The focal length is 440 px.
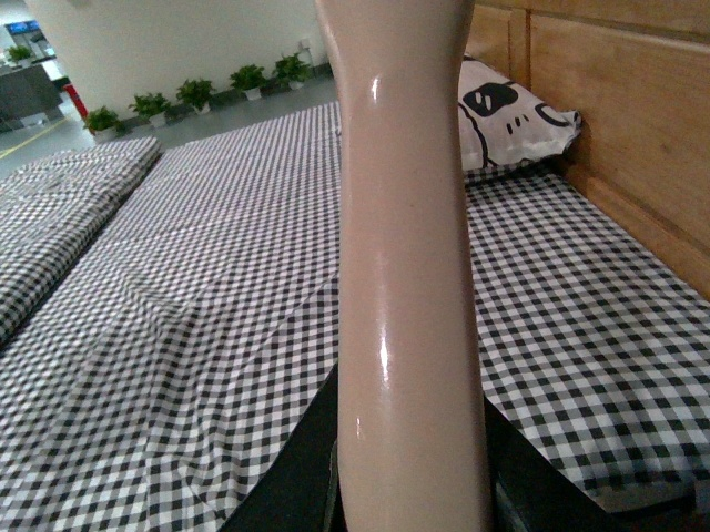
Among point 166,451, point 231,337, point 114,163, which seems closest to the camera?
point 166,451

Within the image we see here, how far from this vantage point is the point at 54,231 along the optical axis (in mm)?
988

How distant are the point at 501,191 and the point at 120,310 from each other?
0.704 m

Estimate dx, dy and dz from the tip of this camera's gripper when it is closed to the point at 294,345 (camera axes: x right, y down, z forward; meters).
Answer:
(-0.089, 0.077, 0.491)

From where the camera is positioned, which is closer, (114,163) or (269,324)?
(269,324)

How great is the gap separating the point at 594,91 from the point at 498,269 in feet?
0.947

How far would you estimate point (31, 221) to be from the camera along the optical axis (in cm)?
107.0

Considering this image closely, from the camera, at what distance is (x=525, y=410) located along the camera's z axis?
1.418 feet

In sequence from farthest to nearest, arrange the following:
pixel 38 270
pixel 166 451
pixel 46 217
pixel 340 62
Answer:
pixel 46 217 > pixel 38 270 > pixel 340 62 > pixel 166 451

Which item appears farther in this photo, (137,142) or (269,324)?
(137,142)

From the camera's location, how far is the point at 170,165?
1.391 m

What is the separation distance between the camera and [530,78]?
81.8 cm

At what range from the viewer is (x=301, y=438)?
7.5 cm

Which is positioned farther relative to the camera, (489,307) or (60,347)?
(60,347)

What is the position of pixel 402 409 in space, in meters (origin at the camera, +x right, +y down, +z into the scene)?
(0.007, 0.022, 0.070)

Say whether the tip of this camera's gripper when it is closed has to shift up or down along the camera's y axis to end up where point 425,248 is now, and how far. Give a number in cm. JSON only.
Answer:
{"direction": "up", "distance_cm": 2.7}

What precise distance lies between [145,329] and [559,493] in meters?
0.736

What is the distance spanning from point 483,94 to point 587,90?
15.9cm

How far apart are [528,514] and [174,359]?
0.636m

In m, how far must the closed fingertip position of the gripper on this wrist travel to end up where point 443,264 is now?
0.032

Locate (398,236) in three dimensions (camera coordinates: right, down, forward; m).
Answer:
(0.008, -0.006, 0.081)

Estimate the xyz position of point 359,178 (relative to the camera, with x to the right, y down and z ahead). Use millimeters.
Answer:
(1, -19, 89)

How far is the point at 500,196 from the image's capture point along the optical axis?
2.520ft

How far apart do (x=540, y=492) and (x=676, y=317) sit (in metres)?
0.521

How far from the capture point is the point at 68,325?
2.545ft

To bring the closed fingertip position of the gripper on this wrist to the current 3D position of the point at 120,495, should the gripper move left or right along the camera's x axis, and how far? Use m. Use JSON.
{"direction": "left", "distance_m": 0.040}

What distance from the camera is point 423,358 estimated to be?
0.240ft
